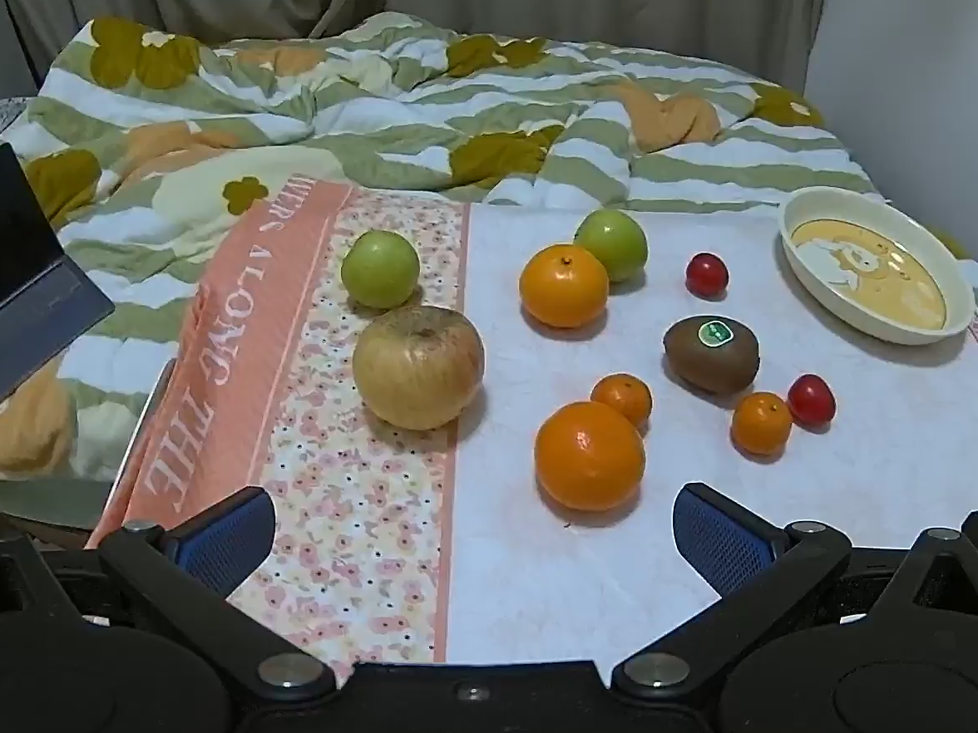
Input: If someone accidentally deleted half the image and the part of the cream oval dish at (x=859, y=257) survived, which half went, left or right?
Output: left
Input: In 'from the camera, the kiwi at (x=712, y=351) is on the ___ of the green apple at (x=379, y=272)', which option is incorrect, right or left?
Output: left
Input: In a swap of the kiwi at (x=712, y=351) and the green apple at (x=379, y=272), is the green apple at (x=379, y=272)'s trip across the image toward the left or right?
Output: right
